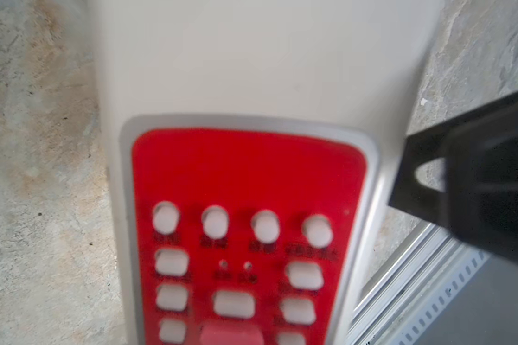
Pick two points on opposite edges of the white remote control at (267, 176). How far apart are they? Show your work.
True span ≈ 5.0 cm
Endpoints: (109, 176), (394, 176)
Apparent span = 394 − 109 = 285 px
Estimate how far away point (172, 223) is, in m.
0.058
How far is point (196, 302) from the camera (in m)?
0.065
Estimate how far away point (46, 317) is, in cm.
19.2
